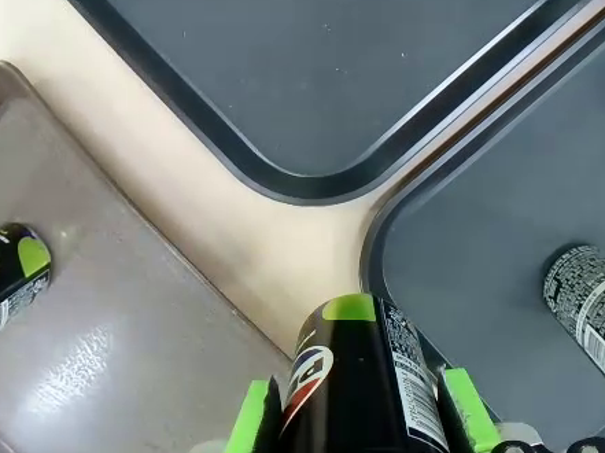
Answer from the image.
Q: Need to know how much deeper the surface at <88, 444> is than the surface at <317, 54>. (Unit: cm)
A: ~7.9 cm
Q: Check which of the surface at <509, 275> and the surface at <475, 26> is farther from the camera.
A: the surface at <509, 275>
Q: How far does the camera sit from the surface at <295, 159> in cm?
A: ~26.9 cm
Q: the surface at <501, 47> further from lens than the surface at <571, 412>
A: no
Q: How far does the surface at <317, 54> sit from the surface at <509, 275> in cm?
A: ~17.0 cm
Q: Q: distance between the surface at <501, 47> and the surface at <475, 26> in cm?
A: ~1.8 cm
